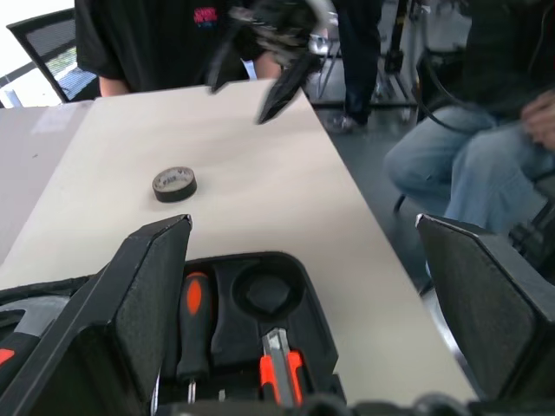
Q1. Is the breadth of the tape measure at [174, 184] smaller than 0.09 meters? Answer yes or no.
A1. yes

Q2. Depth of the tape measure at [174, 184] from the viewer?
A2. roughly 40.4 centimeters

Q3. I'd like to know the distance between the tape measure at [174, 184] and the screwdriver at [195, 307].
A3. roughly 18.9 centimeters

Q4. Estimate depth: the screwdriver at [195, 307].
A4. roughly 25.8 centimeters

